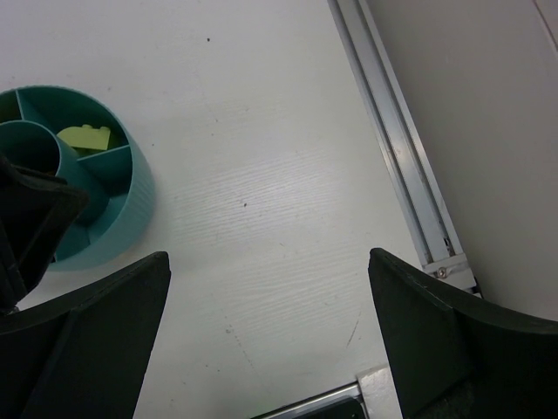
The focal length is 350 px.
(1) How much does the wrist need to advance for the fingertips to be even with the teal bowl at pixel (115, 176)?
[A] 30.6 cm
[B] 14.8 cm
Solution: [B]
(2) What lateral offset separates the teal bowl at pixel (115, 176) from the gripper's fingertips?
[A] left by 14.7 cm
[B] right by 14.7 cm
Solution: [A]
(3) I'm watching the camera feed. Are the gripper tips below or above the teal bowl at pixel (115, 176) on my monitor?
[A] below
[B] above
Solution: [A]
